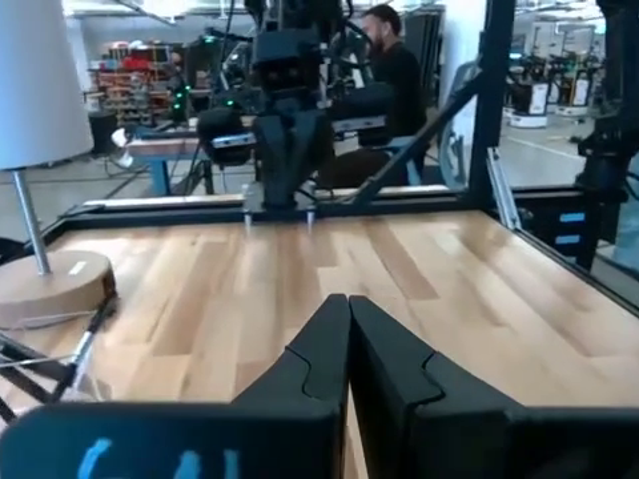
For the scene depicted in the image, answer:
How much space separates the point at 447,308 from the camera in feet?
1.549

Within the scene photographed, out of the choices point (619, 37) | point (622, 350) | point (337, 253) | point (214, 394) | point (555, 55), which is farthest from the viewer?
point (555, 55)

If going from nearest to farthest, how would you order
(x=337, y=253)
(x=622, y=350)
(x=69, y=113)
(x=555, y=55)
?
(x=622, y=350), (x=69, y=113), (x=337, y=253), (x=555, y=55)

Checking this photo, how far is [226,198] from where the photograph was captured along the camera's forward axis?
0.816 meters

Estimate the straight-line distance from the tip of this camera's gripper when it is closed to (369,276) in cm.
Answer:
44.5

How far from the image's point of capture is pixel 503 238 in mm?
658

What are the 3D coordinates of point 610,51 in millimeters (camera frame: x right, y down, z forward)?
(493, -319, 732)

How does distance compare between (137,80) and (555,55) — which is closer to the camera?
(137,80)

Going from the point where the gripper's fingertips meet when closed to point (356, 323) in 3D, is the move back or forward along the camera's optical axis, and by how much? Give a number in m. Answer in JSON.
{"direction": "back", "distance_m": 0.021}

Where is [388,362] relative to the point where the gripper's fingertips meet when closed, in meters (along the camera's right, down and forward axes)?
(0.003, 0.000, -0.038)

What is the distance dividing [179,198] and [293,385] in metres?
0.824

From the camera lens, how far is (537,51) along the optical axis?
465.6cm

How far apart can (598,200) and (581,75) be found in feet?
15.710

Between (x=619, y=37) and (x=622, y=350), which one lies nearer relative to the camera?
(x=622, y=350)

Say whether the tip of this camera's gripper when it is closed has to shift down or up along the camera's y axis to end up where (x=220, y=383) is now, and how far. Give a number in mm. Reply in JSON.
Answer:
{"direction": "down", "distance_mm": 104}

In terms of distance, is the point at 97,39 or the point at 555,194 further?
the point at 97,39

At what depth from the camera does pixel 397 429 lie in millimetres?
67

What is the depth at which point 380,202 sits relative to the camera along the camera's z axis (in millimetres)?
781

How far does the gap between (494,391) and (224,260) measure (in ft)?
1.862

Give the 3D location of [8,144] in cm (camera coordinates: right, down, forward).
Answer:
(-28.3, -8.6, 38.6)

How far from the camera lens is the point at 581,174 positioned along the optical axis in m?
0.839

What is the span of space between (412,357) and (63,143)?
45.3 cm

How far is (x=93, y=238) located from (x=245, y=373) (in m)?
0.464

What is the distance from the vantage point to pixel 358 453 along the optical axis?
297 mm

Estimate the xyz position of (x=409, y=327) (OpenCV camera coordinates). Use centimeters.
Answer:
(9.1, 9.0, 43.8)

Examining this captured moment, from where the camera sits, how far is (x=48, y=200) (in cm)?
367.5

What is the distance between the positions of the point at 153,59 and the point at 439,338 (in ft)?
14.318
